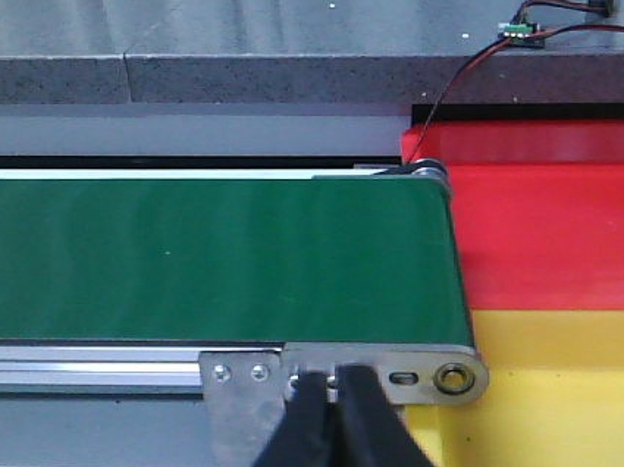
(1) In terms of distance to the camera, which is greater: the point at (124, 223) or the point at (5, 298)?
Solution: point at (124, 223)
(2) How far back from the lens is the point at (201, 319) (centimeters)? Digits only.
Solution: 30.8
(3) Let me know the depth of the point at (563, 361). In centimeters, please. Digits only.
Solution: 35.6
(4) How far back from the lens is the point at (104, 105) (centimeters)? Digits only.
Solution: 58.1
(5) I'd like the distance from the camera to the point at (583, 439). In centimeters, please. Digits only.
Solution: 31.8
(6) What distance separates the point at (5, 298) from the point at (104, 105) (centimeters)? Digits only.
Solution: 28.1
